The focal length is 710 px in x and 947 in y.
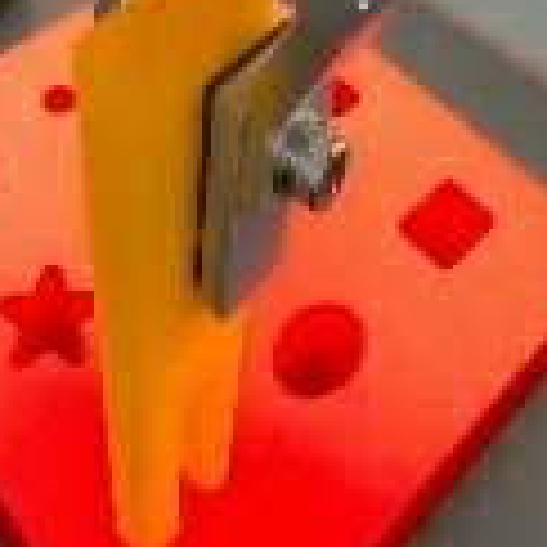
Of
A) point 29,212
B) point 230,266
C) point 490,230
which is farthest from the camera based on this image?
point 490,230

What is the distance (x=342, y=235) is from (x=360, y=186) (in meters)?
0.023

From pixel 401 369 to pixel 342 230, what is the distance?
51 mm

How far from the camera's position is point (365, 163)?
30.1cm

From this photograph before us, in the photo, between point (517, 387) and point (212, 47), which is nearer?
point (212, 47)

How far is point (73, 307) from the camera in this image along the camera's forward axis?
0.248 meters

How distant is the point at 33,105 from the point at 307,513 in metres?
0.176

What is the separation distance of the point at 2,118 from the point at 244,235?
0.197 metres

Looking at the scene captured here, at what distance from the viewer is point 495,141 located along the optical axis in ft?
1.337

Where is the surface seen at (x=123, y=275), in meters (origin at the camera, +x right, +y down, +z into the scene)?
(-0.028, 0.000, 0.128)

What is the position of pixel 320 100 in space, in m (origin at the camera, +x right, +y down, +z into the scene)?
(0.007, -0.020, 0.118)

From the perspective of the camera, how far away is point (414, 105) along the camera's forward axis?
32.5 centimetres

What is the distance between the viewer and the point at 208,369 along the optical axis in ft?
0.545

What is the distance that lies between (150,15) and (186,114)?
0.043 ft

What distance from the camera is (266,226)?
13.4 cm

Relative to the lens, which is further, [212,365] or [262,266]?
[212,365]

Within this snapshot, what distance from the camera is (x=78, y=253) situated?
0.254 meters

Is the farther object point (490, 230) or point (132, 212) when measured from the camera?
point (490, 230)

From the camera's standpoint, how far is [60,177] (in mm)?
274

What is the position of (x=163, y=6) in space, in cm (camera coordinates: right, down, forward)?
(-1.8, -3.2, 11.6)

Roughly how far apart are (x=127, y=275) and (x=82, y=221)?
5.64 inches

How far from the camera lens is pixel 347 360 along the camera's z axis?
0.266 metres

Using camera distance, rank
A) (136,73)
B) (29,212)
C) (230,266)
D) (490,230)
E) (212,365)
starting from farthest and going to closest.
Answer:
1. (490,230)
2. (29,212)
3. (212,365)
4. (230,266)
5. (136,73)
